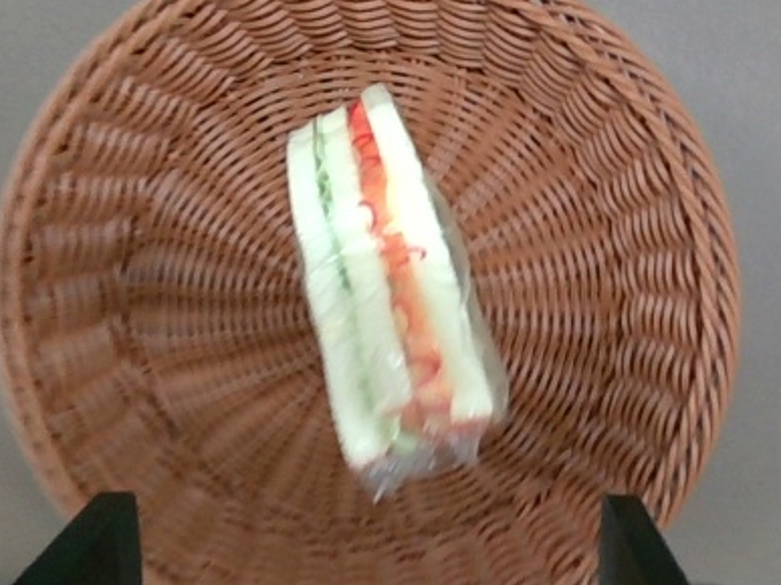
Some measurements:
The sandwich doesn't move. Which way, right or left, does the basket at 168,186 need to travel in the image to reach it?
Right.
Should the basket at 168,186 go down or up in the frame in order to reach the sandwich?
Down.
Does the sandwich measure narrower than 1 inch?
No.
